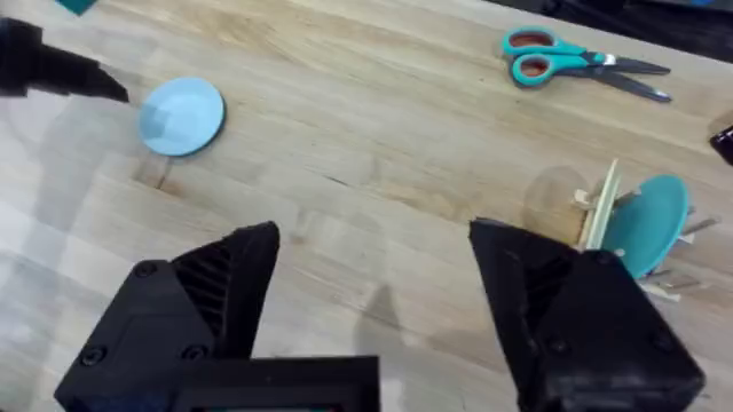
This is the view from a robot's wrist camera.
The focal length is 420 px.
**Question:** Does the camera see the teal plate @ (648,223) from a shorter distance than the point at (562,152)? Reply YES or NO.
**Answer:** YES

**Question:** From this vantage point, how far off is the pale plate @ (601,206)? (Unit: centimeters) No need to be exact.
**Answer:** 36cm

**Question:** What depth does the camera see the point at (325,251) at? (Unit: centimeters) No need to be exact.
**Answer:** 49cm

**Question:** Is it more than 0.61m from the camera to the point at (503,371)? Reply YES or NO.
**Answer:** NO

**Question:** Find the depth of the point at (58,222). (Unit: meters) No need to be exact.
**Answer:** 0.53m

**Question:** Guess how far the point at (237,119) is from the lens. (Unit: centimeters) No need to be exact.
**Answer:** 55cm

